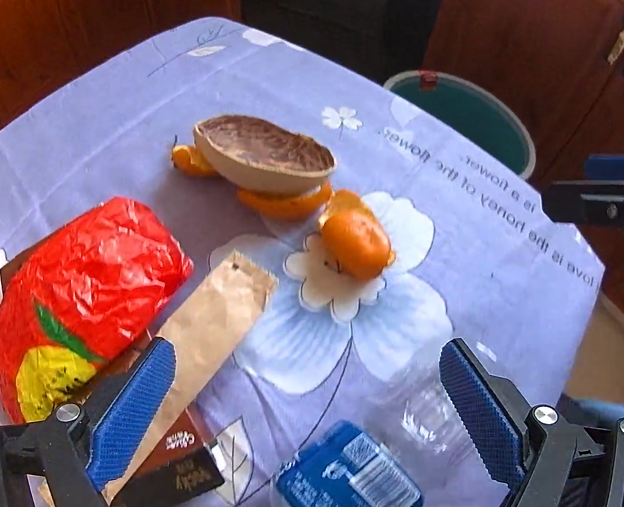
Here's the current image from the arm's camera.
Input: Next: the red crumpled bag @ (92, 295) or the spot at (94, 197), which is closer to the camera?
Output: The red crumpled bag @ (92, 295)
Input: Next: the brown paper wrapper @ (215, 317) or the spot at (367, 320), which is closer to the camera?
Output: The brown paper wrapper @ (215, 317)
Input: Next: the spot at (328, 160) or the dark chocolate box @ (170, 474), which is closer to the camera?
Output: The dark chocolate box @ (170, 474)
Input: Next: the spot at (135, 50) or the spot at (168, 315), which is closer to the camera?
Output: The spot at (168, 315)
Input: Next: the spot at (304, 16) or the spot at (585, 132), which is closer to the camera?
Output: The spot at (585, 132)
Input: Distance of the red crumpled bag @ (92, 295) relative to the dark chocolate box @ (170, 474)?
Output: 10.4 centimetres
